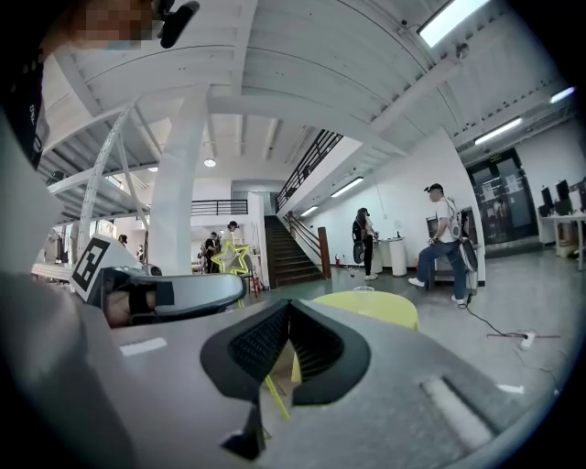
Let me know the depth of pixel (306,185).
[A] 18.03 m
[B] 10.64 m
[C] 6.28 m
[D] 3.70 m
-> [D]
i need the depth for pixel (344,198)
[A] 2.29 m
[B] 4.01 m
[C] 0.75 m
[D] 1.31 m
-> [B]
Depth reading at pixel (316,193)?
[A] 0.57 m
[B] 4.11 m
[C] 2.13 m
[D] 1.11 m
-> [B]
Give me the range from the camera to pixel (259,290).
[A] 5.50 m
[B] 2.54 m
-> [B]
Which is closer to where the photo was taken from, pixel (267,190) or pixel (251,167)?
[A] pixel (267,190)
[B] pixel (251,167)
-> [B]
How far away does pixel (265,110) sit from the point where this was shot?
[A] 1.18 m
[B] 3.90 m
[C] 0.65 m
[D] 2.14 m
-> [A]
